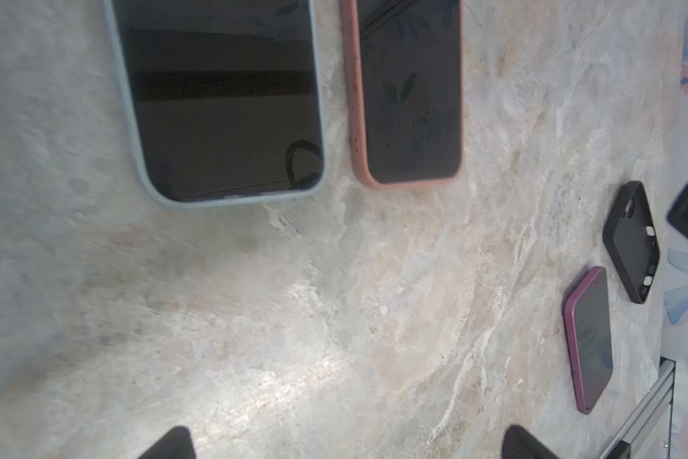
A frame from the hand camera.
<question>In a per-half count of items, which half's total, left or right, does the purple-cased phone at (588, 330) add to?</question>
<answer>right</answer>
<question>Which arrow key, left or right, moves a cursor on this image from the pink-cased phone at (356, 88) toward the purple-cased phone at (588, 330)?</question>
<answer>right</answer>
